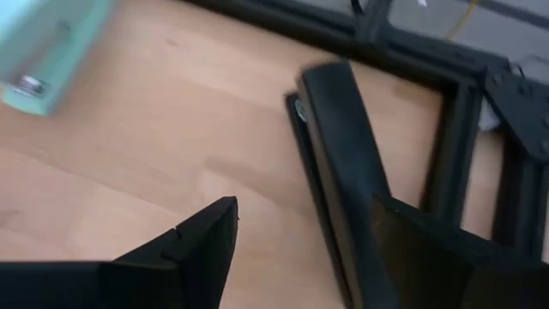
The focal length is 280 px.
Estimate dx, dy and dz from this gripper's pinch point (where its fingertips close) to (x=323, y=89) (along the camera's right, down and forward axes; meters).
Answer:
(0.017, -0.057, 0.051)

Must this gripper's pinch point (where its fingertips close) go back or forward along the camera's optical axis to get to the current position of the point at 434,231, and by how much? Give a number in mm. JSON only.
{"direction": "back", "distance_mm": 39}

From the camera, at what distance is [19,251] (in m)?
0.18

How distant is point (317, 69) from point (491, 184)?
158 millimetres

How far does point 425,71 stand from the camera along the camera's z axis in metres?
0.21

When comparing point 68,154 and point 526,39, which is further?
point 526,39

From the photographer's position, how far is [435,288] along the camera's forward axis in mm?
67

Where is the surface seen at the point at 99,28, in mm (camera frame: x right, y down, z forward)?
(-138, -100, 215)

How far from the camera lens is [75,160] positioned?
19.3 centimetres

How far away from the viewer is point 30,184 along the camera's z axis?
188 mm

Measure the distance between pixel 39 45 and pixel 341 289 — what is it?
0.829ft

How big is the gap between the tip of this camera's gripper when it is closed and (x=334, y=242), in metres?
0.09

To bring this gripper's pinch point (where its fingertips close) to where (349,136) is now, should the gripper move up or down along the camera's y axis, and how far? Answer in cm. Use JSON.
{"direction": "up", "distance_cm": 3.0}

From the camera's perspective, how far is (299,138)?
0.653 ft

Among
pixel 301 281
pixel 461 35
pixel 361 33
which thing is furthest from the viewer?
pixel 461 35

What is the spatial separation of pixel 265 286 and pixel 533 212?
0.19m

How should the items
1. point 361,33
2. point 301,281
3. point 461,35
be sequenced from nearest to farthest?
point 301,281, point 361,33, point 461,35

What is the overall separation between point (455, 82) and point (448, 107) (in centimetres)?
1.9

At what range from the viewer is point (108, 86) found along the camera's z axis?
0.677ft

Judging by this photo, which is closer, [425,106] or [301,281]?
[301,281]

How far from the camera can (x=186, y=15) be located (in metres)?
0.22

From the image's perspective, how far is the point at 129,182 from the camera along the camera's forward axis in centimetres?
19.1

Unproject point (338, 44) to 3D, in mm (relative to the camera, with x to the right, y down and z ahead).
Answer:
(48, -86, 212)

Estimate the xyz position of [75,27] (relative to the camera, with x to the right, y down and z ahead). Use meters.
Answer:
(-0.145, -0.092, 0.198)

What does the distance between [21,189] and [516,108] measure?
1.147 feet

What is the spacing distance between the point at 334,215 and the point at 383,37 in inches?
5.27
